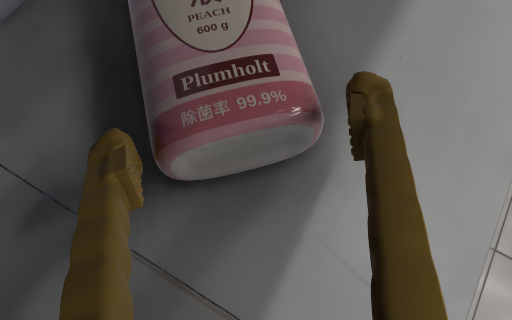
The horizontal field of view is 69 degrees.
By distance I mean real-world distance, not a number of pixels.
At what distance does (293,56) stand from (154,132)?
75 mm

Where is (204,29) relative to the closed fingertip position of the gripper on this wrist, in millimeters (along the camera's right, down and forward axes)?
(-17, -46, 7)

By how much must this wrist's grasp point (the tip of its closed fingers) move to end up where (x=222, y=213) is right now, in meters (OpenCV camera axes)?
(-0.010, 0.044, 0.021)

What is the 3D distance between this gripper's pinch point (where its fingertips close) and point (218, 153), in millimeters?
18

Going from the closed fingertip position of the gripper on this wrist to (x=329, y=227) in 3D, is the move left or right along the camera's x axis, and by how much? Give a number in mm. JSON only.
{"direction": "right", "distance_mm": 45}

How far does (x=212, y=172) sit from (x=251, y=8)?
84mm

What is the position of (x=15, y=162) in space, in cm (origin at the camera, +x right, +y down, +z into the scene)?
(-13.3, 0.1, 20.6)

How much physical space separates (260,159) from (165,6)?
0.298 ft

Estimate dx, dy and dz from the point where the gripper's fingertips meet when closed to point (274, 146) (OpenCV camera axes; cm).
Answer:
(1.7, 0.9, 1.5)

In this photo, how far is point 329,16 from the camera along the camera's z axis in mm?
250

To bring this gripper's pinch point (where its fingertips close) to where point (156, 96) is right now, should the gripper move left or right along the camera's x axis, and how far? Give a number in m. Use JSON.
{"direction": "left", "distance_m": 0.038}

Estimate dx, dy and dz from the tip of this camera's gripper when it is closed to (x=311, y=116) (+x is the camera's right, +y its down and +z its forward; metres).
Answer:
(0.032, -0.003, -0.005)

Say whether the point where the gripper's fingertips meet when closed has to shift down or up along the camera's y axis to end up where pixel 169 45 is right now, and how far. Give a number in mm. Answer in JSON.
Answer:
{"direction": "up", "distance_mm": 38}

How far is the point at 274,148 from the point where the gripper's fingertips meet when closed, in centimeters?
2.6

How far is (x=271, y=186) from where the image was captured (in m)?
0.200

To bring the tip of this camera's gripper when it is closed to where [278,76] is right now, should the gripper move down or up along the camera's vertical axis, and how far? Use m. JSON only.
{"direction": "up", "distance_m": 0.022}

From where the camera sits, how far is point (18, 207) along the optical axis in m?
0.196

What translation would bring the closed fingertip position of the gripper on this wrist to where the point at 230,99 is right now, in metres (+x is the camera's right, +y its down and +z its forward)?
(-0.004, -0.010, -0.010)

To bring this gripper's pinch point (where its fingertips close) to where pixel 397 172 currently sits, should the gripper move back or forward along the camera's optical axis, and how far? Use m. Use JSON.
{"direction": "back", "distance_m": 0.073}

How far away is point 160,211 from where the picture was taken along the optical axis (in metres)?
0.194
